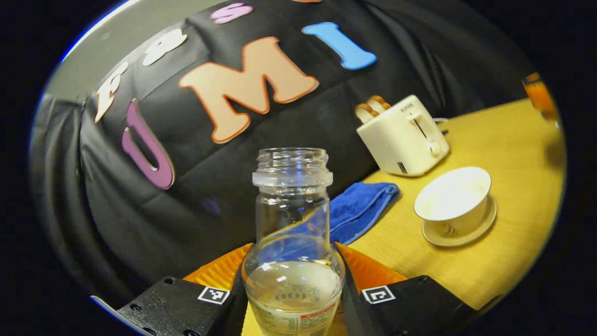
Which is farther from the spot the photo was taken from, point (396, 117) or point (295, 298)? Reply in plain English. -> Point (396, 117), by depth.
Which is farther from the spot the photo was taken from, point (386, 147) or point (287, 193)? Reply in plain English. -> Point (386, 147), by depth.
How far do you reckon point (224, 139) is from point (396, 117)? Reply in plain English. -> Approximately 42.0 cm.
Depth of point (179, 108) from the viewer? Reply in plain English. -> Its depth is about 43.4 cm.
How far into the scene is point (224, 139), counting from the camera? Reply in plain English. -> It's about 45.6 cm away.
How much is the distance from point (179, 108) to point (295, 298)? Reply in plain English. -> Around 58.4 cm, point to point.
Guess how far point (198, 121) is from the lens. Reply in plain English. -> 44.4 cm, roughly.
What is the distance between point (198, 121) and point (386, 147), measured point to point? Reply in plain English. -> That's roughly 49.6 cm.
